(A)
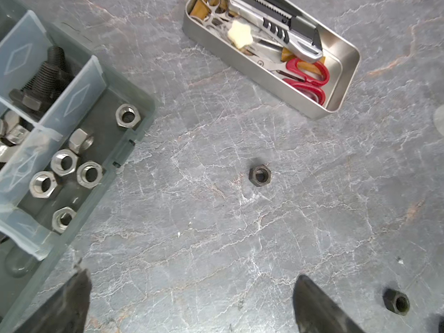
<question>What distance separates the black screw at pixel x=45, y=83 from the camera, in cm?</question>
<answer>The estimated depth of the black screw at pixel x=45, y=83 from the camera is 18.9 cm.</answer>
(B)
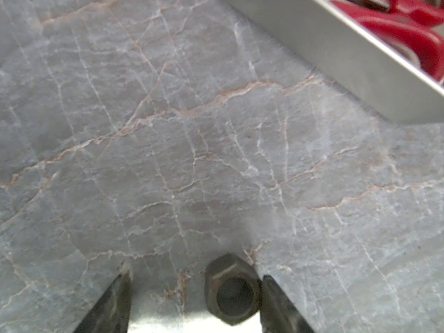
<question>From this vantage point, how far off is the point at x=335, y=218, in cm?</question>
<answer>The point at x=335, y=218 sits 11.4 cm from the camera.</answer>
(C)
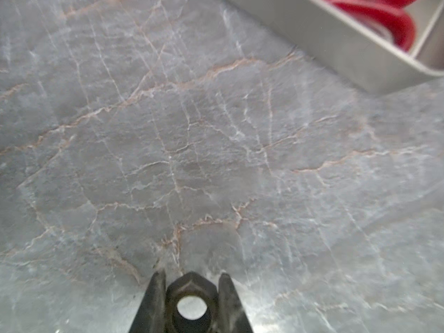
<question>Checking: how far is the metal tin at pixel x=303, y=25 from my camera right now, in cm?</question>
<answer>From the lens, the metal tin at pixel x=303, y=25 is about 10.4 cm away.</answer>
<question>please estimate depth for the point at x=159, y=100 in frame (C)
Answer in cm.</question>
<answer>The distance from the camera to the point at x=159, y=100 in frame (C) is 11.1 cm.</answer>
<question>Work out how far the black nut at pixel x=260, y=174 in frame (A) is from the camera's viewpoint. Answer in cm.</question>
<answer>The photo places the black nut at pixel x=260, y=174 in frame (A) at a depth of 27.3 cm.</answer>
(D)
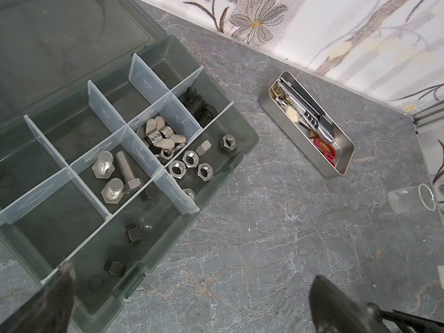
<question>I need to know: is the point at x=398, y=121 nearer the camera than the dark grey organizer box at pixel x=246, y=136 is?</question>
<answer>No</answer>
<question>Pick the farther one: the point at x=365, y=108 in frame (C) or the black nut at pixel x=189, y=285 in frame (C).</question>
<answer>For the point at x=365, y=108 in frame (C) versus the black nut at pixel x=189, y=285 in frame (C), the deeper object is the point at x=365, y=108 in frame (C).</answer>
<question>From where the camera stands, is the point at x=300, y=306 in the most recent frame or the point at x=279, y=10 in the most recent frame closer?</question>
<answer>Measured from the camera, the closer of the point at x=300, y=306 in the most recent frame and the point at x=279, y=10 in the most recent frame is the point at x=300, y=306 in the most recent frame.</answer>
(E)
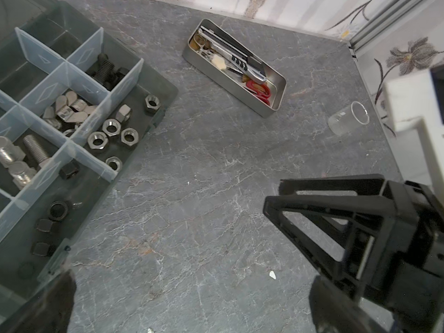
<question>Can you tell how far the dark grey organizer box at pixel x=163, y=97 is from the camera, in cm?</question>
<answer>Relative to the camera, the dark grey organizer box at pixel x=163, y=97 sits at a depth of 34.9 cm.</answer>
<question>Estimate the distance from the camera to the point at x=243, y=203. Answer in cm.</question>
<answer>The distance from the camera to the point at x=243, y=203 is 38.8 cm.</answer>
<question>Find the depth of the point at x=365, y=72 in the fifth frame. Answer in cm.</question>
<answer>The point at x=365, y=72 in the fifth frame lies at roughly 75.1 cm from the camera.</answer>
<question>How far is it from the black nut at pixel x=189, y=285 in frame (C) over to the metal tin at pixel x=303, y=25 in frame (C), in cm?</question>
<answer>The direct distance between the black nut at pixel x=189, y=285 in frame (C) and the metal tin at pixel x=303, y=25 in frame (C) works out to 11.3 cm.</answer>
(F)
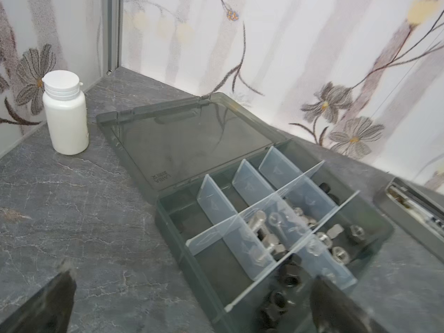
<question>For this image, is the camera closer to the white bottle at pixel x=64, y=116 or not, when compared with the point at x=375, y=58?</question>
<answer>Yes</answer>
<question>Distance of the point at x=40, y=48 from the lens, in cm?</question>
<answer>The distance between the lens and the point at x=40, y=48 is 33.5 cm.</answer>
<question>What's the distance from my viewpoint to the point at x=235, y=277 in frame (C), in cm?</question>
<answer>The distance from the camera to the point at x=235, y=277 in frame (C) is 11.9 cm.</answer>
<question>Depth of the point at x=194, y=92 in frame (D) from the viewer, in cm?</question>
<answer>The z-distance from the camera to the point at x=194, y=92 in frame (D) is 35.8 cm.</answer>
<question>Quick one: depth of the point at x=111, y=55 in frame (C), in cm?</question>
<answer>Seen from the camera, the point at x=111, y=55 in frame (C) lies at a depth of 10.7 cm.</answer>
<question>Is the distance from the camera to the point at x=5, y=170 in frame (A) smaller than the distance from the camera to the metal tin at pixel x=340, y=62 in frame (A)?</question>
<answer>Yes</answer>
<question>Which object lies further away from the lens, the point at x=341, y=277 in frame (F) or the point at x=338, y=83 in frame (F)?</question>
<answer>Out of the point at x=341, y=277 in frame (F) and the point at x=338, y=83 in frame (F), the one further from the camera is the point at x=338, y=83 in frame (F).</answer>
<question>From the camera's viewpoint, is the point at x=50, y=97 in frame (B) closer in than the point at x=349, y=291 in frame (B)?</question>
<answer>Yes</answer>
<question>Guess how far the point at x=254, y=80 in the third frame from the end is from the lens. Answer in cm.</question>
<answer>The point at x=254, y=80 in the third frame from the end is at a depth of 45.8 cm.</answer>
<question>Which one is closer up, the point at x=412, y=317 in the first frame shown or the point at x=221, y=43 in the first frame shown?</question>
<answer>Measured from the camera, the closer of the point at x=412, y=317 in the first frame shown and the point at x=221, y=43 in the first frame shown is the point at x=221, y=43 in the first frame shown.</answer>
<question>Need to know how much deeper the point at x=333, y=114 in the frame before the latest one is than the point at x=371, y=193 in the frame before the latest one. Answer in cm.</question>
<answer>The range offset of the point at x=333, y=114 in the frame before the latest one beyond the point at x=371, y=193 in the frame before the latest one is 36.0 cm.</answer>
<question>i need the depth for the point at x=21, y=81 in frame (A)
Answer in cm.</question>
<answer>Looking through the camera, the point at x=21, y=81 in frame (A) is about 20.3 cm away.</answer>
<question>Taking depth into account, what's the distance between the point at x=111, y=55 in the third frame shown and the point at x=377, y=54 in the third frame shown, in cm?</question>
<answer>The point at x=111, y=55 in the third frame shown and the point at x=377, y=54 in the third frame shown sit about 11.5 cm from each other.</answer>
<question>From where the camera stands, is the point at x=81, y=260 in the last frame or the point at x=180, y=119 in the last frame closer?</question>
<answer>Between the point at x=81, y=260 in the last frame and the point at x=180, y=119 in the last frame, the one that comes first in depth is the point at x=81, y=260 in the last frame.</answer>
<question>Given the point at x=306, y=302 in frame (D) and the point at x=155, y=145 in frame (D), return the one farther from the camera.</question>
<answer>Measured from the camera, the farther of the point at x=306, y=302 in frame (D) and the point at x=155, y=145 in frame (D) is the point at x=306, y=302 in frame (D).</answer>
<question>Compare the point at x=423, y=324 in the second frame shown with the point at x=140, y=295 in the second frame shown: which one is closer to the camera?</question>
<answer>When the point at x=423, y=324 in the second frame shown and the point at x=140, y=295 in the second frame shown are compared by distance to the camera, the closer is the point at x=140, y=295 in the second frame shown.</answer>
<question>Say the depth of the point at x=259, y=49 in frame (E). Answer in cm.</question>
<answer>The distance between the lens and the point at x=259, y=49 in frame (E) is 51.3 cm.</answer>
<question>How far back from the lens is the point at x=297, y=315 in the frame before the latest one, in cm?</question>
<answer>The camera sees the point at x=297, y=315 in the frame before the latest one at a depth of 38.1 cm.</answer>
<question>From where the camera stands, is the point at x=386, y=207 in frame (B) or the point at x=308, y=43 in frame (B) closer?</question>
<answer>In the comparison between the point at x=386, y=207 in frame (B) and the point at x=308, y=43 in frame (B), the closer to the camera is the point at x=308, y=43 in frame (B).</answer>
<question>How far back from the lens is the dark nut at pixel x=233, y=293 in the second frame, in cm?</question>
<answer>Looking through the camera, the dark nut at pixel x=233, y=293 in the second frame is about 10.0 cm away.</answer>
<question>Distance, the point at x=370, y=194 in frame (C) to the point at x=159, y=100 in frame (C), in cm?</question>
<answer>From the point at x=370, y=194 in frame (C) to the point at x=159, y=100 in frame (C) it is 11.1 cm.</answer>
